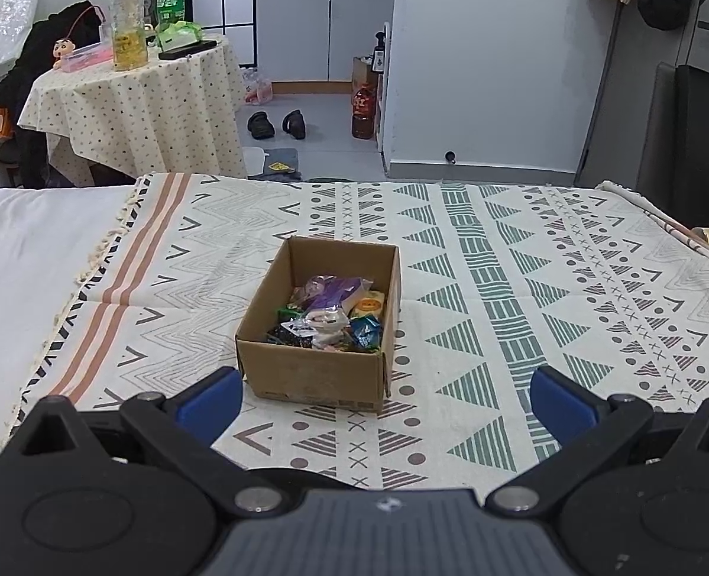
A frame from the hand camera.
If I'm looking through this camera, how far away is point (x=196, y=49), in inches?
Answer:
35.2 in
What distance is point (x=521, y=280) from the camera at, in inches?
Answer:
26.3 in
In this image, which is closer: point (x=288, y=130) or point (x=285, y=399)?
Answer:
point (x=285, y=399)
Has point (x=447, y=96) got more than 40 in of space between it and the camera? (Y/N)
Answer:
Y
